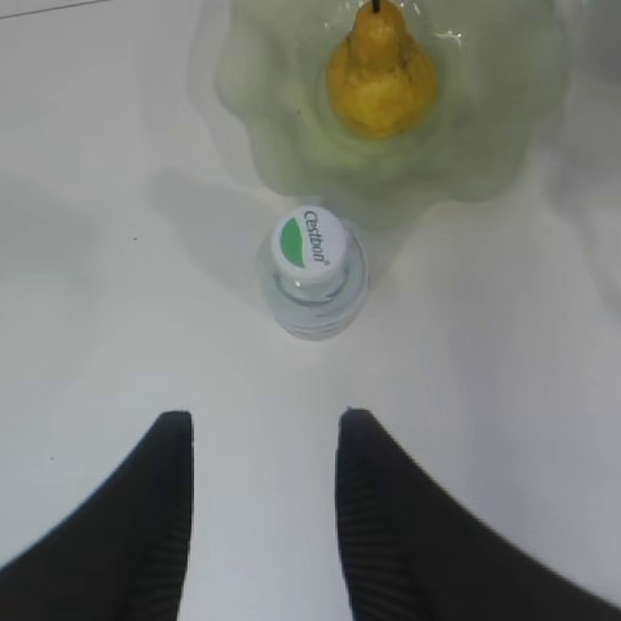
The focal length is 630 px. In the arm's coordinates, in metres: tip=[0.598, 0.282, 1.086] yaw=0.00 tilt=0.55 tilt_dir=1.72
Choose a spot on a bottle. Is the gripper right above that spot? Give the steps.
Bottle: pixel (312, 271)
Where the gripper would land: (301, 419)
Offset right in the image ≈ 0.009 m
Offset up in the image ≈ 0.064 m
Image right, in the arm's axes = (cos(yaw), sin(yaw)) = (cos(0.00), sin(0.00)) = (1.000, 0.000)
Image up, in the arm's axes = (-sin(yaw), cos(yaw)) = (0.000, 1.000)
Move = offset right * image right + offset up * image up = 0.009 * (1.000, 0.000) + 0.064 * (0.000, 1.000) = (0.009, 0.064) m
Target = tip + move = (0.598, 0.282) + (0.009, 0.064) = (0.607, 0.346) m
Distance to move = sqrt(0.009^2 + 0.064^2) = 0.065 m
Lined up (within 0.02 m)? 0.065 >= 0.02, so no
